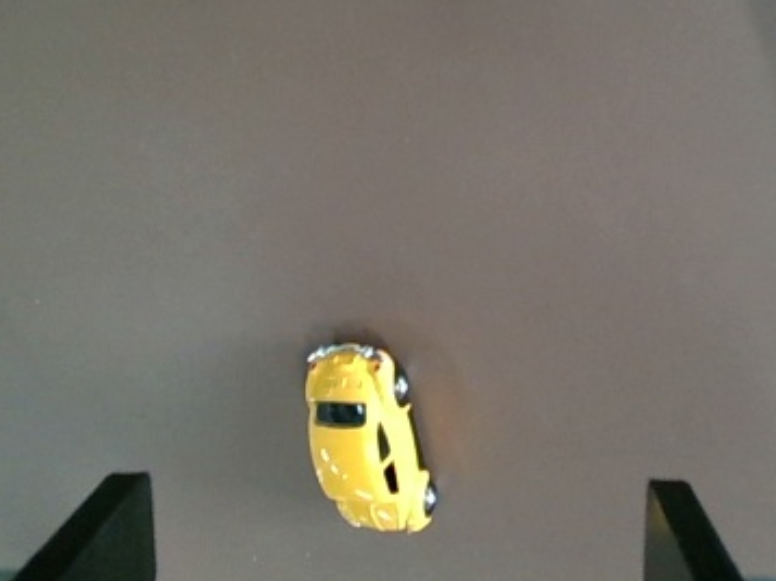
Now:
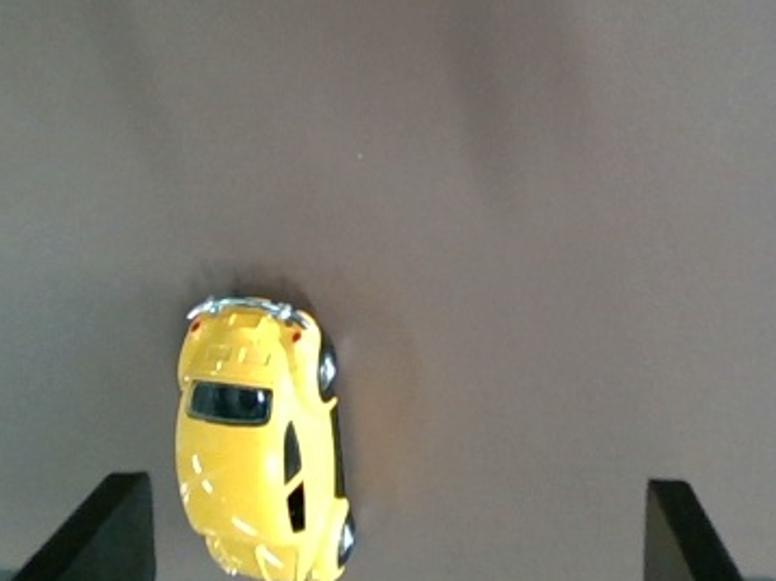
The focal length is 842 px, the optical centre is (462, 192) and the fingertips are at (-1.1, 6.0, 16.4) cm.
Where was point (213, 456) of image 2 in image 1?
[335, 449]
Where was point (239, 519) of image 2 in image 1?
[357, 488]
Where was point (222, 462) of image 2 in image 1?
[340, 452]
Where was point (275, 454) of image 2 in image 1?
[372, 444]
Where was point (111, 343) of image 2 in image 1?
[261, 380]
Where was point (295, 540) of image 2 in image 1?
[393, 500]
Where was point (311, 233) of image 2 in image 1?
[379, 299]
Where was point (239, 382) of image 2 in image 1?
[344, 400]
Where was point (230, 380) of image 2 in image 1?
[339, 399]
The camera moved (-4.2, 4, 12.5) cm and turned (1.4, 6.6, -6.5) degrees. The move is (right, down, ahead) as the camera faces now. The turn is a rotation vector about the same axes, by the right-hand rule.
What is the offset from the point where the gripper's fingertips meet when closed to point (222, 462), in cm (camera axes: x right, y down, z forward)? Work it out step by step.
Match in image 1: (340, 452)
Lens distortion: small, but there's too little parallax to triangulate reliably
Depth: about 24.5 cm
Right of the camera = (x - centre x) * depth / focal length = (222 - 462) * 24.5 / 842 = -7.0 cm
Down from the camera = (y - centre y) * depth / focal length = (462 - 192) * 24.5 / 842 = 7.9 cm
Offset = (right, down, depth) - fingertips = (-7.0, 7.9, 24.5) - (-1.1, 6.0, 16.4) = (-5.9, 1.9, 8.1) cm
Is that point where the fingertips would close? no
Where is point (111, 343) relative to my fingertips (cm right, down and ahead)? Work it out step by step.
Match in image 1: (261, 380)
Lens distortion: small, but there's too little parallax to triangulate reliably
Depth: about 28.4 cm
Right of the camera = (x - centre x) * depth / focal length = (111 - 462) * 28.4 / 842 = -11.8 cm
Down from the camera = (y - centre y) * depth / focal length = (343 - 192) * 28.4 / 842 = 5.1 cm
Offset = (right, down, depth) - fingertips = (-11.8, 5.1, 28.4) - (-1.1, 6.0, 16.4) = (-10.7, -0.9, 12.0) cm
Is that point where the fingertips would close? no
